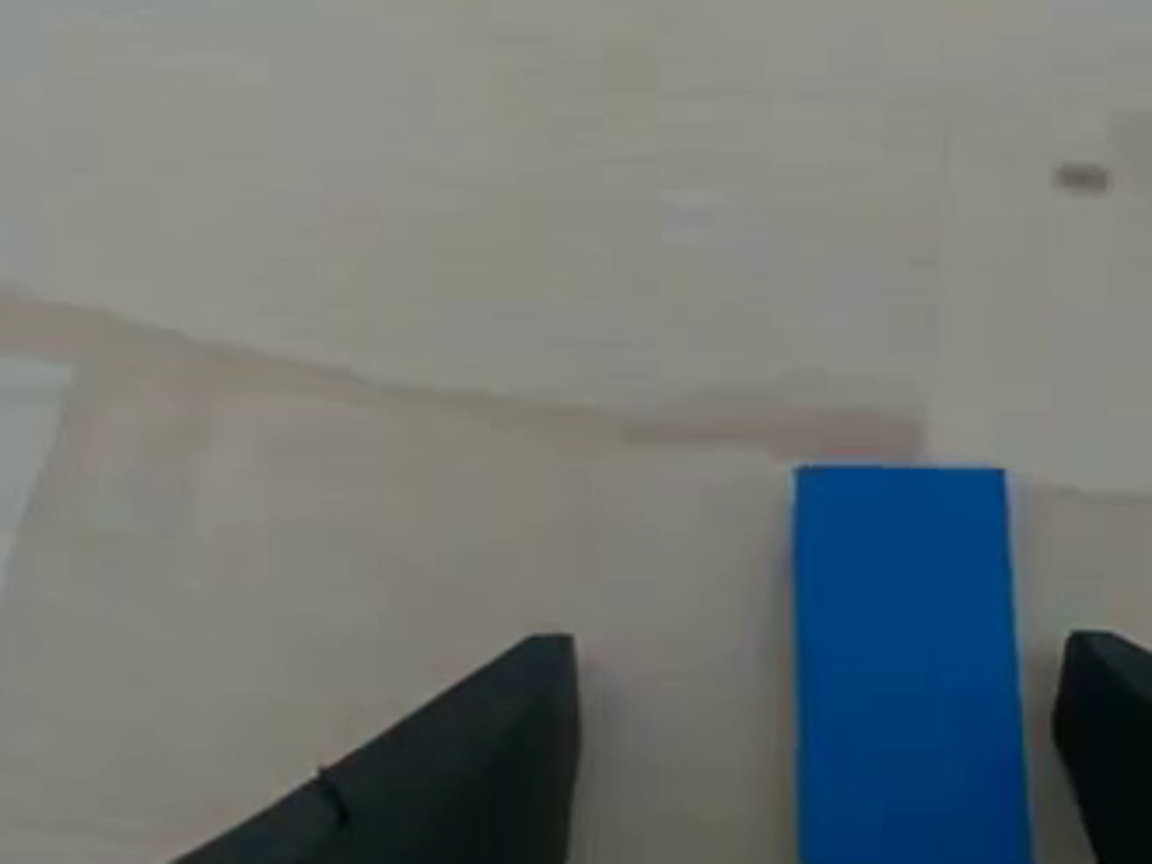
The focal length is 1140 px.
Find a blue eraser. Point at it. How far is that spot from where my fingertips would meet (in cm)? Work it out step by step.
Where the fingertips would meet: pixel (828, 691), depth ≈ 11.0 cm
Blue eraser: pixel (915, 732), depth ≈ 10.1 cm
Ahead = object depth − fingertip depth = 10.1 − 11.0 = -0.9 cm
Right of the fingertips ≈ 0.7 cm
Down from the fingertips ≈ 0.2 cm
Straight-line distance = √(ahead² + right² + down²) = √((-0.9)² + 0.7² + 0.2²) = 1.2 cm
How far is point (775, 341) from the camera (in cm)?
12.0
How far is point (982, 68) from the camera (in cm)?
12.9
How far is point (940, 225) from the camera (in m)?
0.12
